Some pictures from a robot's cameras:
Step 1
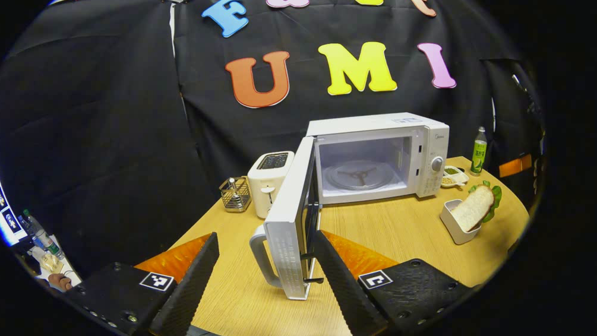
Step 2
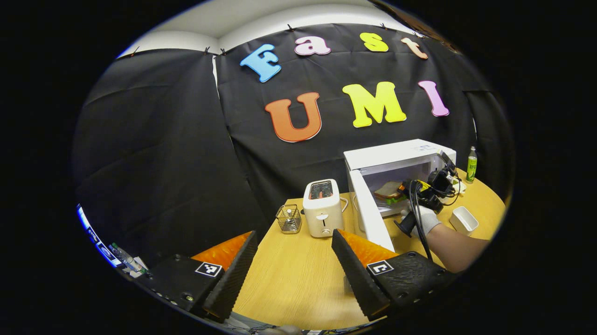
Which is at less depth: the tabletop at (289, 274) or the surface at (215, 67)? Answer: The tabletop at (289, 274)
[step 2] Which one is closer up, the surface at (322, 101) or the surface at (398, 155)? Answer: The surface at (398, 155)
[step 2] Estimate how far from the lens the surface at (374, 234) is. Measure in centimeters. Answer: 15.6 centimetres
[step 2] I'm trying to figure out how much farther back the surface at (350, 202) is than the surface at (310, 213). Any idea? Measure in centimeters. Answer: 20.6 centimetres
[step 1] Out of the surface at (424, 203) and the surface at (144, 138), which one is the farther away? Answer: The surface at (144, 138)
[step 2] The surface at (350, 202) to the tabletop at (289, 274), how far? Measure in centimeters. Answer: 43.5 centimetres
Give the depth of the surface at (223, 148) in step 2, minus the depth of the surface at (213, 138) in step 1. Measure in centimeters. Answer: -11.8 centimetres
